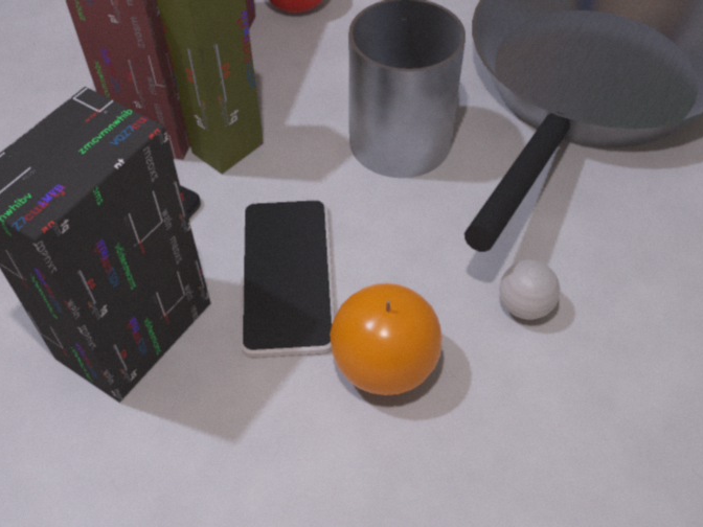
estimated 3D distance, the phone near 286,279 to the mug near 400,99	16.1 centimetres
estimated 3D distance, the ball near 529,290 to the spot at 193,261	23.3 centimetres
estimated 3D distance, the pan near 598,78 to the spot at 445,72	21.9 centimetres
estimated 3D distance, the spot at 699,81 to the spot at 365,340	44.4 centimetres
estimated 3D distance, the spot at 534,484 to the spot at 207,131	36.3 centimetres
the pan near 598,78 z-depth	73.5 centimetres
camera depth of the ball near 529,290	55.1 centimetres
